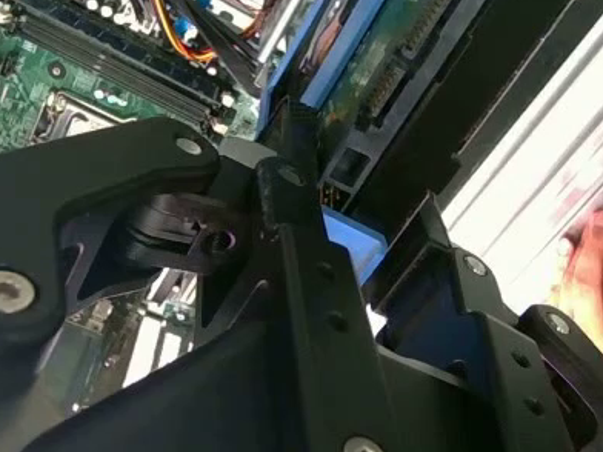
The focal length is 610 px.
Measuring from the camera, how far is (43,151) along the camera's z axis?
91 millimetres

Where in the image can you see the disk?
(419, 28)

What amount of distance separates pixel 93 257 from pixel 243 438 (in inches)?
1.63

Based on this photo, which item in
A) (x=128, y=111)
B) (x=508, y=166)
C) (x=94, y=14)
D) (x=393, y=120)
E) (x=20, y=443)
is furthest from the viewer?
(x=508, y=166)

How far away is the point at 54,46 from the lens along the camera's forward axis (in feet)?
1.261

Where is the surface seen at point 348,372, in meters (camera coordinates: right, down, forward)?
(0.006, 0.018, 0.077)

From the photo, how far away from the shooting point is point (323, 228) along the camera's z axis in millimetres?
110

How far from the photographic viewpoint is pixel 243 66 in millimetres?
332

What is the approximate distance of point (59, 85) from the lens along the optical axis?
1.325 feet

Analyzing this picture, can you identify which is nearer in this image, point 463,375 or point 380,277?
point 463,375

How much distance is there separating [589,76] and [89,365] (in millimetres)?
416

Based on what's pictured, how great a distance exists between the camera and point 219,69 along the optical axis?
1.301ft

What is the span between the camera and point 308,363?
7.6 centimetres

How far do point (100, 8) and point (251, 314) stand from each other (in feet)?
1.087

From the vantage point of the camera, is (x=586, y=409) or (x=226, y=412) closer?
(x=226, y=412)

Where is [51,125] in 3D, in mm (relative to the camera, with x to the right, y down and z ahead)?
(-172, -69, 417)

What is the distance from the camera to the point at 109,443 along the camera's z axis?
0.212 feet
